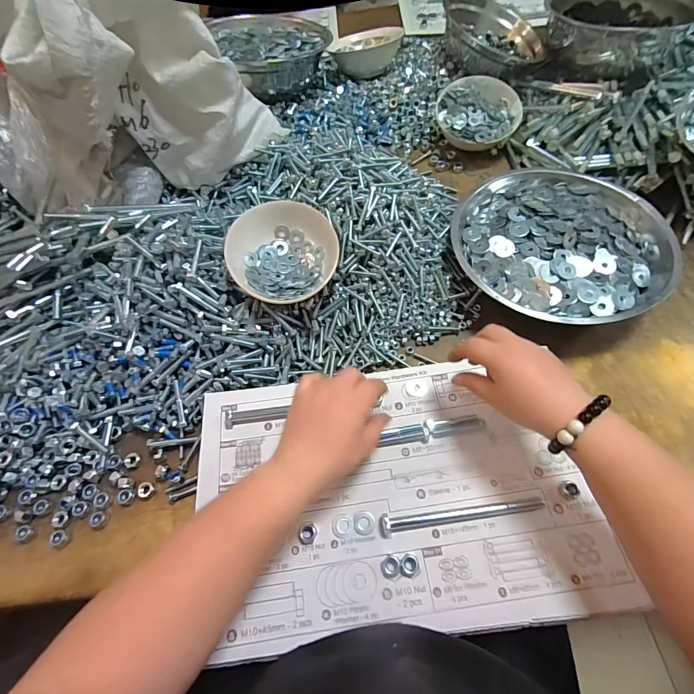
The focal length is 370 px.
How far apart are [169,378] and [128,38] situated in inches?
16.08

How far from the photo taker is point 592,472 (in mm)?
263

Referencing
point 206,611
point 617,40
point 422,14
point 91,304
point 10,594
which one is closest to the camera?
point 206,611

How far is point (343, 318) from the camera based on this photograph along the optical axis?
0.463m

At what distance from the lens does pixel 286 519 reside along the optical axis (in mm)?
270

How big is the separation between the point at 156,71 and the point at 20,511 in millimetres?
542

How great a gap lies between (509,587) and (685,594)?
0.128 metres

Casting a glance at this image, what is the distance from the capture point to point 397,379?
42.2 centimetres

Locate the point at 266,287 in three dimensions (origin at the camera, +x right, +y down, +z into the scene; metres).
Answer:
(-0.099, -0.074, 0.449)

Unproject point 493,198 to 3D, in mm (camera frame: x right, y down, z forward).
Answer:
(211, -215, 525)

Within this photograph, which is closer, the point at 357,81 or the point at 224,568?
the point at 224,568

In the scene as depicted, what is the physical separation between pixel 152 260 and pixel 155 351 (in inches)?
4.40

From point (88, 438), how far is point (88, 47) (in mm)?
424

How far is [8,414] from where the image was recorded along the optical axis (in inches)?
16.04

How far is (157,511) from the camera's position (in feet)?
1.256

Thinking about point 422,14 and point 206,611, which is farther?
point 422,14

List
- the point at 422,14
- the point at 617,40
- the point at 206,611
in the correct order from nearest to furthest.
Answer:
the point at 206,611 → the point at 617,40 → the point at 422,14

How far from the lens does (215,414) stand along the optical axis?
40.5cm

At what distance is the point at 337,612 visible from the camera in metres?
0.320

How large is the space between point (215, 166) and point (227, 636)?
576mm

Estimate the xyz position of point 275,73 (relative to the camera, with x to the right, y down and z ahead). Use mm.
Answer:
(-122, -465, 611)

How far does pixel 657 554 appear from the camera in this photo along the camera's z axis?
23.8cm

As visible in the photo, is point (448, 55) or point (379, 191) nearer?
point (379, 191)
